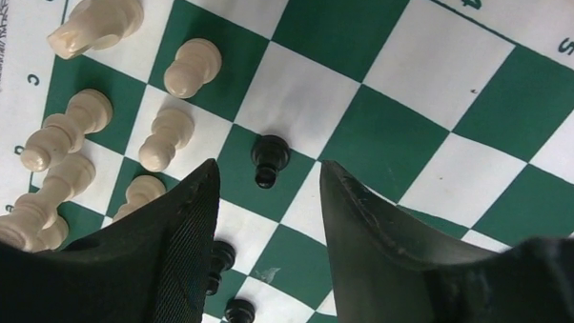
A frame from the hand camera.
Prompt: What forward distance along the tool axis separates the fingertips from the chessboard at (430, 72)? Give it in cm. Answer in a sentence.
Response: The axial distance from the jaws to the chessboard at (430, 72) is 2.4 centimeters.

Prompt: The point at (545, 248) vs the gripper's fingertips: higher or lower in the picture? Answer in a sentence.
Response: In the picture, the point at (545, 248) appears lower than the gripper's fingertips.

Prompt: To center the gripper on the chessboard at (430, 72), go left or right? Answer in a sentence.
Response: Horizontally, the chessboard at (430, 72) is offset from the gripper to the right.

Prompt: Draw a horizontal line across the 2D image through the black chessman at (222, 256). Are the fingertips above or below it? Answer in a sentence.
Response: The fingertips appear above the black chessman at (222, 256) in the 2D image.

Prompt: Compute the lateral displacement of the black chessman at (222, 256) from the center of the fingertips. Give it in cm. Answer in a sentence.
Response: Lining my fingers up with the black chessman at (222, 256) takes a sideways move of 2.2 centimeters to the left.

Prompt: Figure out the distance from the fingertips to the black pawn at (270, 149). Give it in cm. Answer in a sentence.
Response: The black pawn at (270, 149) sits 1.2 centimeters from the gripper's fingertips.

